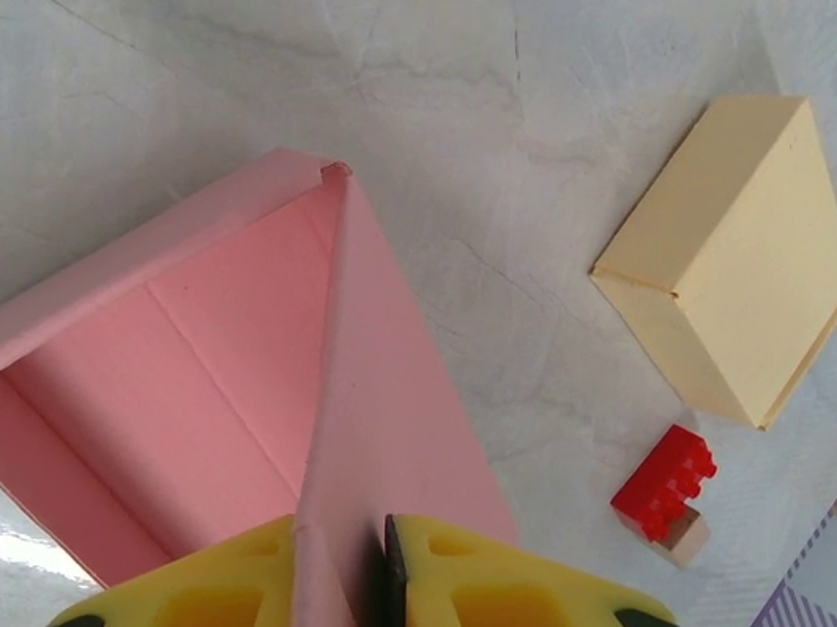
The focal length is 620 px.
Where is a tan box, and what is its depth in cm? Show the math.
Location: (725, 271)
Edges: (662, 372), (822, 149)
Size in pixels = √((822 − 662)² + (372 − 149)²) = 274 px
Real size ≈ 12.8 cm
Depth = focal length × real size / size in pixels = 620 × 12.8 / 274 = 29.0 cm
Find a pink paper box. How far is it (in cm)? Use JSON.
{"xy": [230, 371], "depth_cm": 19.1}
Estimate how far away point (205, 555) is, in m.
0.075
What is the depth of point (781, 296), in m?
0.301
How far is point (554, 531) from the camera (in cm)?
34.3
